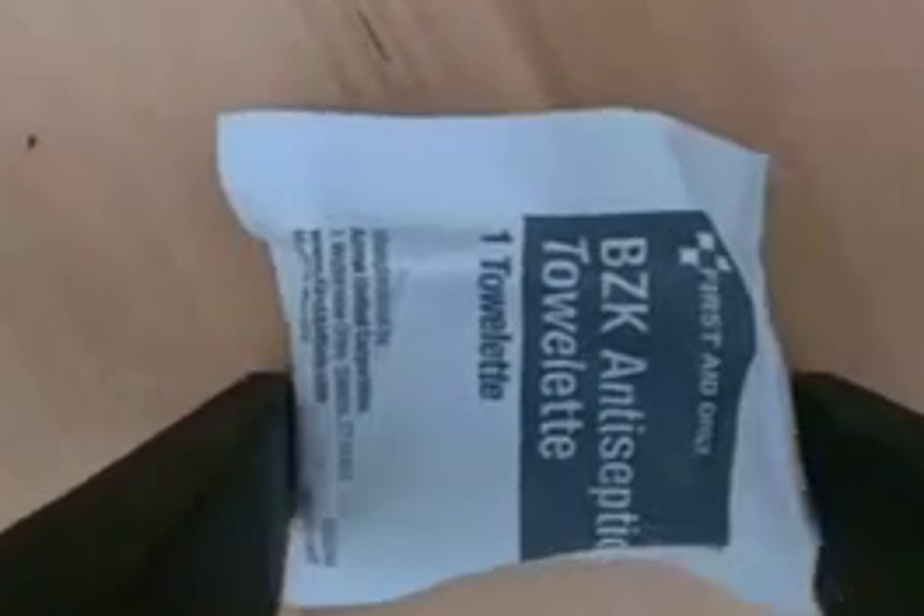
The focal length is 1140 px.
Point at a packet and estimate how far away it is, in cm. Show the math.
Position in the image: (519, 257)
Endpoints: (290, 367), (780, 363)
Apparent size = √((780 − 290)² + (367 − 363)²) = 490 px
Actual size ≈ 4.5 cm
Distance = focal length × actual size / apparent size = 1140 × 4.5 / 490 = 10.5 cm
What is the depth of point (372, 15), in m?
0.105
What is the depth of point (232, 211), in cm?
10.8
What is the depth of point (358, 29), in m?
0.105
